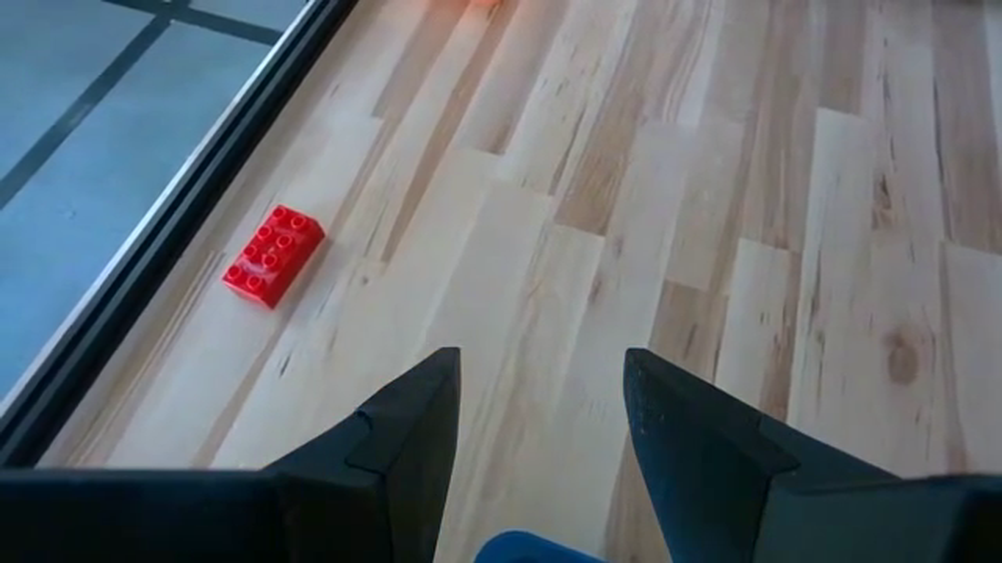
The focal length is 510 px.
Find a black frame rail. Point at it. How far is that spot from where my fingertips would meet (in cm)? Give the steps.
Where the fingertips would meet: pixel (551, 375), depth ~ 11.0 cm
Black frame rail: pixel (188, 235), depth ~ 34.8 cm
Ahead = object depth - fingertip depth = 34.8 - 11.0 = 23.8 cm
Right of the fingertips ~ -22.8 cm
Down from the fingertips ~ -5.4 cm
Total distance = sqrt(ahead**2 + right**2 + down**2) = sqrt(23.8**2 + (-22.8)**2 + (-5.4)**2) = 33.4 cm
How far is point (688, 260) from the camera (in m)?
0.338
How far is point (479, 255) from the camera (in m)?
0.340
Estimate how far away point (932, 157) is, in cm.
37.4
